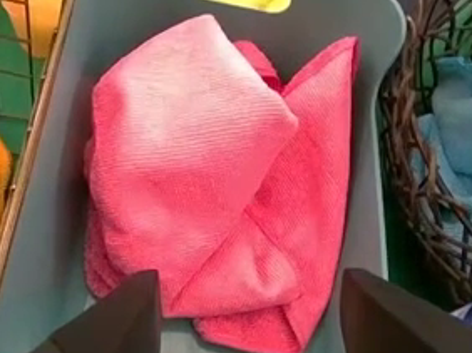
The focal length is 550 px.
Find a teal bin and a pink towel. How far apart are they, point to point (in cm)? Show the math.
Teal bin: at (377, 46), depth ≈ 32.6 cm
Pink towel: at (210, 176), depth ≈ 26.8 cm
Gap across the image ≈ 13.1 cm
Depth gap = 32.6 - 26.8 = 5.8 cm
Distance = √(gap across the image² + depth gap²) = √(13.1² + 5.8²) = 14.3 cm
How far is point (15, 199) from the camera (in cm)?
21.3
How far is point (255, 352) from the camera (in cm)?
32.3
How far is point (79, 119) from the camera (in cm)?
29.7
